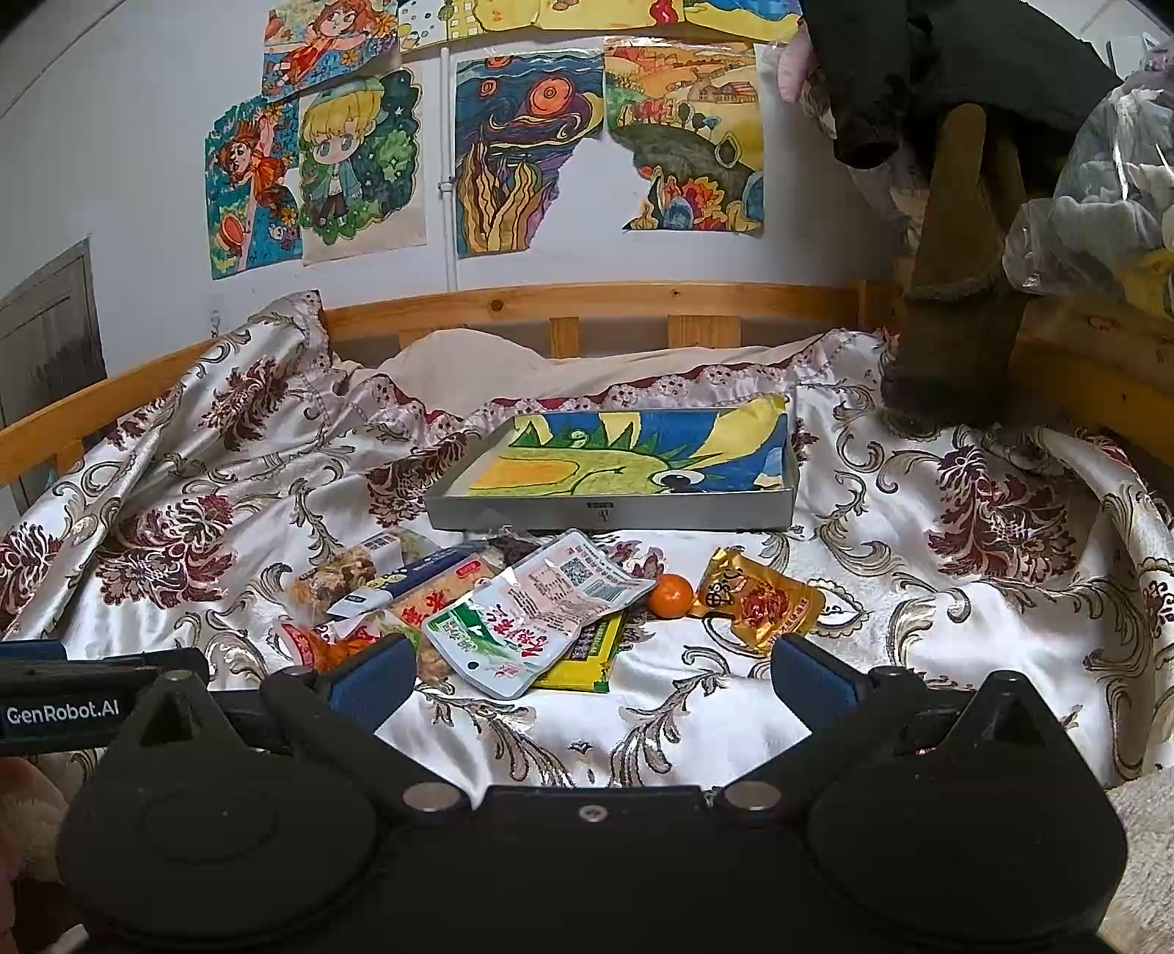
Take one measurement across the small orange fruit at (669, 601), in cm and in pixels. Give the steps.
Physical size ≈ 3.2 cm
Opposite edges: (661, 617), (682, 577)
Size in the image = √((682 - 661)² + (617 - 577)²) = 45 px
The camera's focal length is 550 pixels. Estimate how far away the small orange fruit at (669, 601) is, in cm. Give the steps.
Depth = focal length · physical size / size in the image = 550 · 3.2 / 45 = 39.1 cm
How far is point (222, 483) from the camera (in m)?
0.50
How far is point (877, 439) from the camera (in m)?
0.52
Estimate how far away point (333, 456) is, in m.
0.56
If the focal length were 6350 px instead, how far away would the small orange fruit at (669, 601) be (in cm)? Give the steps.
Depth = focal length · physical size / size in the image = 6350 · 3.2 / 45 = 451.6 cm
